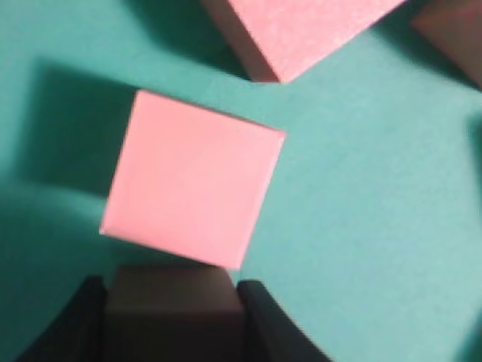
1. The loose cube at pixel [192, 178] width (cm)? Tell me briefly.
Something like 3.0 cm.
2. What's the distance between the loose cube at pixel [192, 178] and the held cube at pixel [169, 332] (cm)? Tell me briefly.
My estimate is 3.0 cm.
